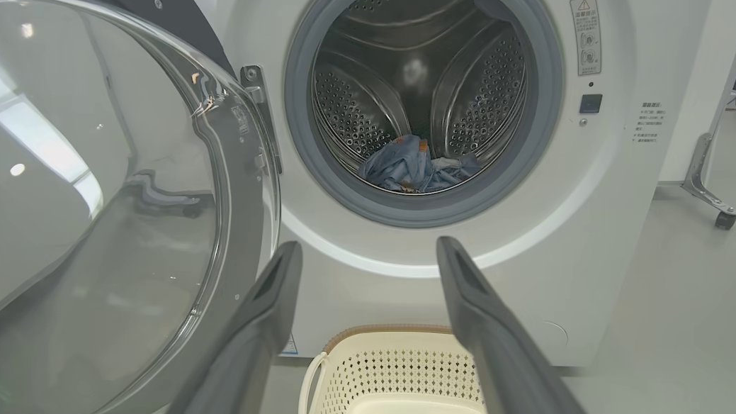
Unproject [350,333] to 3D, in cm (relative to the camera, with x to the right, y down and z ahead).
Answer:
(-2.9, 20.5, 55.8)

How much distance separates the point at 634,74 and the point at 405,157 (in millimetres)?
298

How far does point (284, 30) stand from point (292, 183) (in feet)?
0.644

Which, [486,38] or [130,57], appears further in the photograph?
[486,38]

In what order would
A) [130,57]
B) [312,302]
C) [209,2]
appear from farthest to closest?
[312,302] → [209,2] → [130,57]

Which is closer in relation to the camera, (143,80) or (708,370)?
(143,80)

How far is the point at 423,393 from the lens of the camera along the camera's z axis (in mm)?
570

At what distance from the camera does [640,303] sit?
84.0 cm

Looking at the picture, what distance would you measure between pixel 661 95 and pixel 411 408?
1.765 ft

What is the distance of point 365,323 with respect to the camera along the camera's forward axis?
1.895 ft

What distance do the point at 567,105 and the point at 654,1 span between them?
0.125 metres

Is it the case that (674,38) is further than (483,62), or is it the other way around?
(483,62)

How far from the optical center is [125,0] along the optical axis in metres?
0.259

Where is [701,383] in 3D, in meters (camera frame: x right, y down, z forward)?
(0.660, 0.348, 0.655)

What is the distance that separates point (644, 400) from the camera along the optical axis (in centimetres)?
61.3

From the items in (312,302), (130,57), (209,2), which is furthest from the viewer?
(312,302)

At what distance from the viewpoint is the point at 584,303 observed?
0.495m

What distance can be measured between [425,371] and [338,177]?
13.62 inches

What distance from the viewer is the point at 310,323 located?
584 mm

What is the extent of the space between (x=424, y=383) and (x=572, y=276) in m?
0.290

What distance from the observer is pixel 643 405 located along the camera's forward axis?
0.604 m

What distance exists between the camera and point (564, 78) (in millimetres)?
408

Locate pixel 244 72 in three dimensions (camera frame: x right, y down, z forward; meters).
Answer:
(-0.147, -0.161, 0.408)
